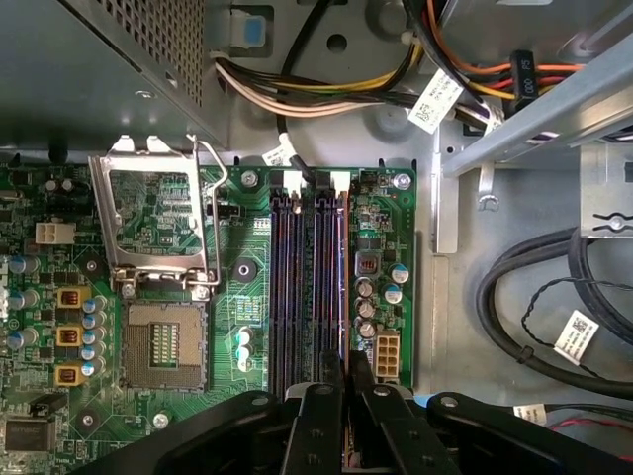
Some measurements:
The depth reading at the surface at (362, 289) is 0.18 metres.
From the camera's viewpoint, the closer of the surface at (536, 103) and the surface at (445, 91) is the surface at (536, 103).
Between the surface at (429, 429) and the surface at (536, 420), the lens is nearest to the surface at (429, 429).
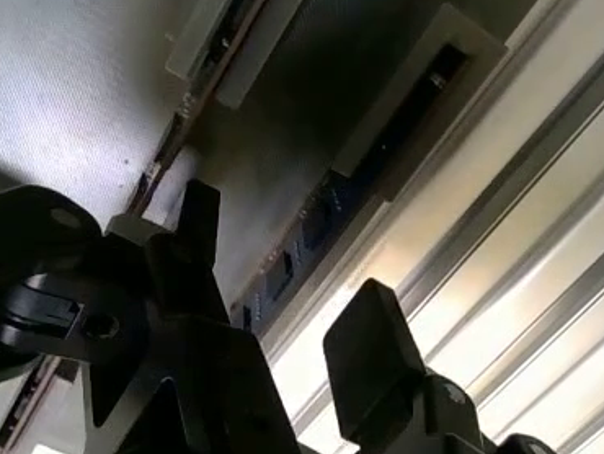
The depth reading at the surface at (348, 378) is 0.14 metres.
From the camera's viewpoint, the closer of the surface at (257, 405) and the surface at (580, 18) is the surface at (257, 405).
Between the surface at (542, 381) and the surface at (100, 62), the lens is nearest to the surface at (100, 62).
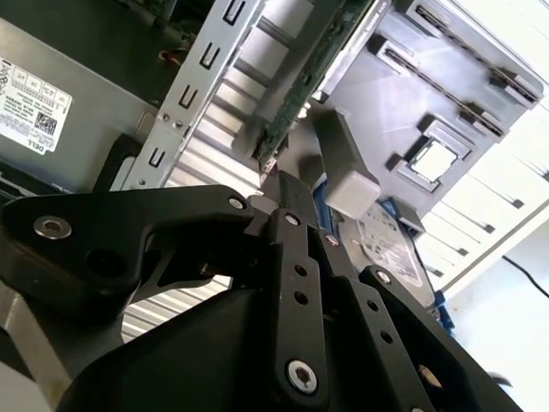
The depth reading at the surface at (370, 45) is 0.32 metres.
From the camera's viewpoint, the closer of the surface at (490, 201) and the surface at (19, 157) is the surface at (19, 157).
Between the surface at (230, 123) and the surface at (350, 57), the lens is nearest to the surface at (350, 57).
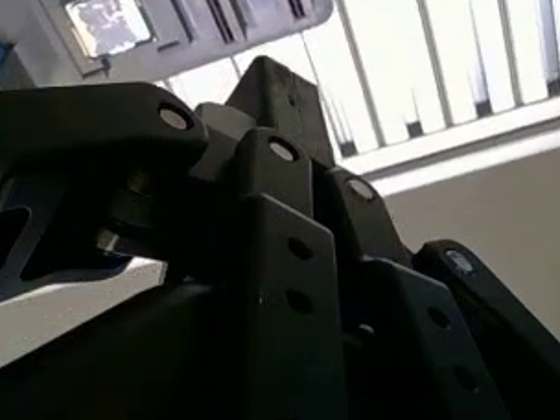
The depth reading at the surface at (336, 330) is 0.08 metres.
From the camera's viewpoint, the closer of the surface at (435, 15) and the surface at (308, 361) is the surface at (308, 361).
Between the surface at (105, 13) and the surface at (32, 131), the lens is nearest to the surface at (32, 131).
